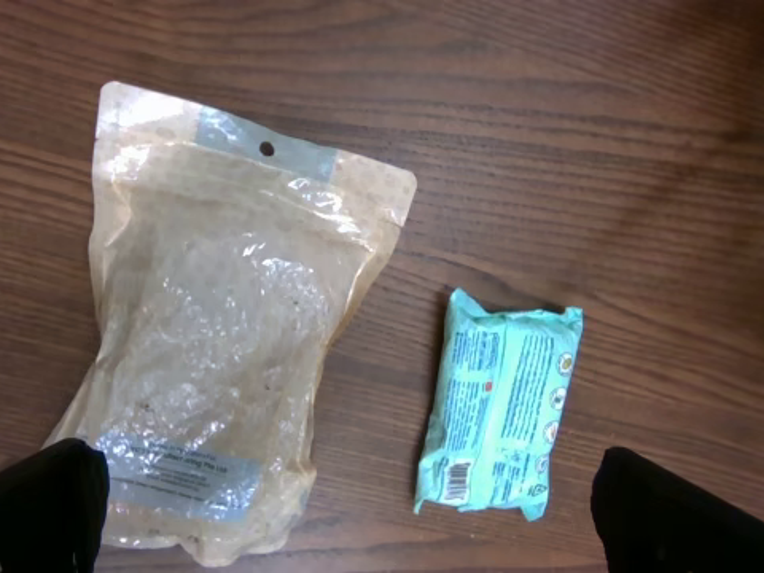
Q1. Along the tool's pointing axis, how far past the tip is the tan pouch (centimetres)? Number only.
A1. 16.9

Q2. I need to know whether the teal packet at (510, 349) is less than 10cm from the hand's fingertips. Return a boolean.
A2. false

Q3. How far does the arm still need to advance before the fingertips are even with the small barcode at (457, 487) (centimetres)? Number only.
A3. 13.9

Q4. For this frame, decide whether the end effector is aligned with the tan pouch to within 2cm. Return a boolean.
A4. false

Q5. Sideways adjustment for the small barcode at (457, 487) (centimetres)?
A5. right 6.4

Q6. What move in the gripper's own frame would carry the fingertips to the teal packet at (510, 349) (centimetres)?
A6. right 8.9, then down 7.8, then forward 16.2

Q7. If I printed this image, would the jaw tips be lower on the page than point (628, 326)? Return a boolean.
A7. true

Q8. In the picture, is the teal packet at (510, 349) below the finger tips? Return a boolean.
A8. false

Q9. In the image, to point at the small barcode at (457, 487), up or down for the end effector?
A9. down

